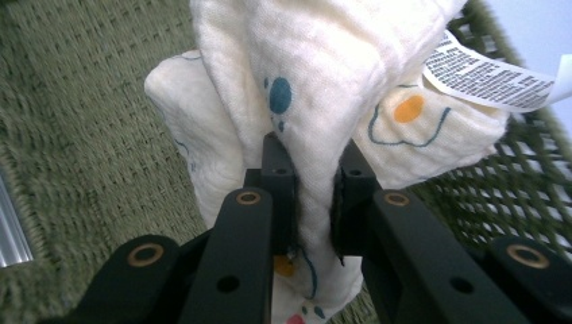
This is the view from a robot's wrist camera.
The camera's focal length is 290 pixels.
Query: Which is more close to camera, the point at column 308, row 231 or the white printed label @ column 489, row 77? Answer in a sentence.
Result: The point at column 308, row 231 is nearer.
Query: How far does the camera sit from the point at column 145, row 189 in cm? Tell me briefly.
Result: Close to 22.3cm.
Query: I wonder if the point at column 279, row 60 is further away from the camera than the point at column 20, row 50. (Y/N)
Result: N
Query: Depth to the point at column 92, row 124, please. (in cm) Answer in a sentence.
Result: I'd say 22.6cm.
